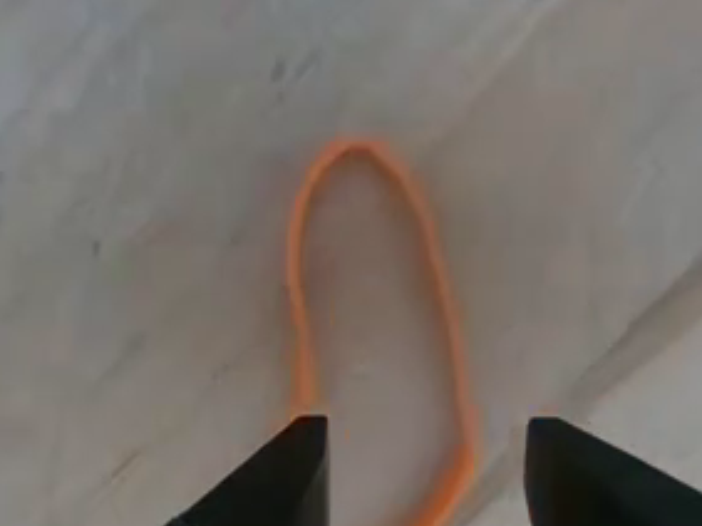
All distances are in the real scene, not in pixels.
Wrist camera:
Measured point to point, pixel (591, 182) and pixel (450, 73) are 0.029 meters apart.
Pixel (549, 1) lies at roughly 0.119 meters from the camera.
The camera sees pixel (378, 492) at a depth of 0.133 meters.
